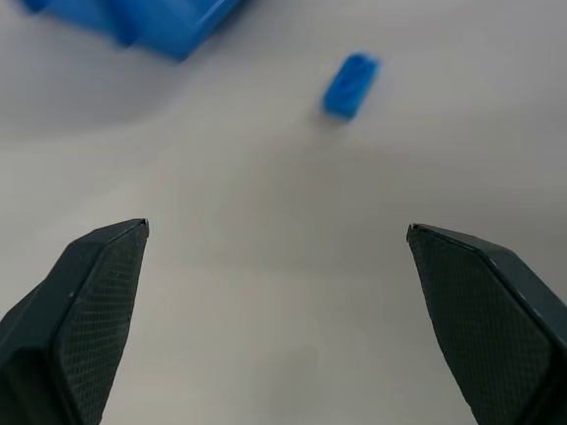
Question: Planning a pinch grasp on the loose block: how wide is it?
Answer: 1.8 centimetres

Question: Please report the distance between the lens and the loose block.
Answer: 18.4 centimetres

